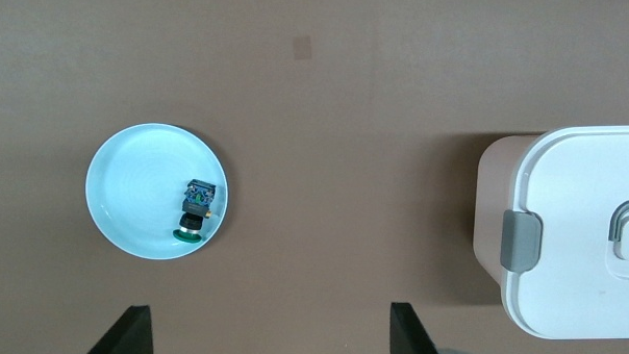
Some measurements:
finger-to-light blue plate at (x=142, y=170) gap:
43 cm
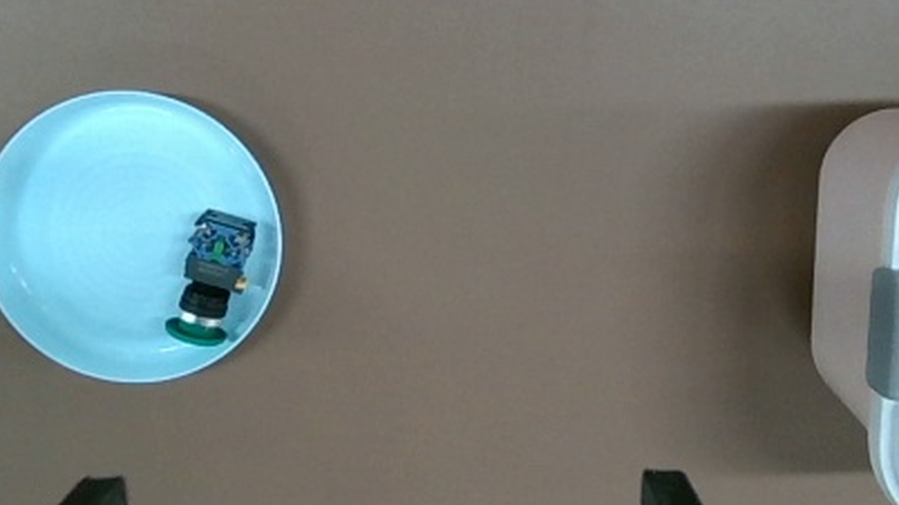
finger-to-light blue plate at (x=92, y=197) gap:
43 cm
